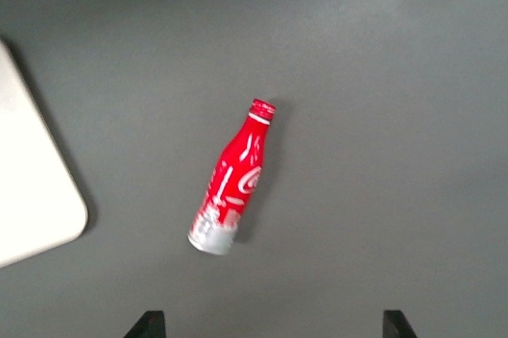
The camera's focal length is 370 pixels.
What's the overall length of the coke bottle? Reply in plain English.

Somewhere around 18.6 cm.

gripper aperture needed for the coke bottle? Reply in plain English.

roughly 5.1 cm

The coke bottle near (229, 182) to the tray near (20, 199), how far? Reply in plain English.

Roughly 28.1 cm in a straight line.

From where this photo was taken, how far away is the coke bottle? Reply in plain English.

Approximately 41.2 cm.

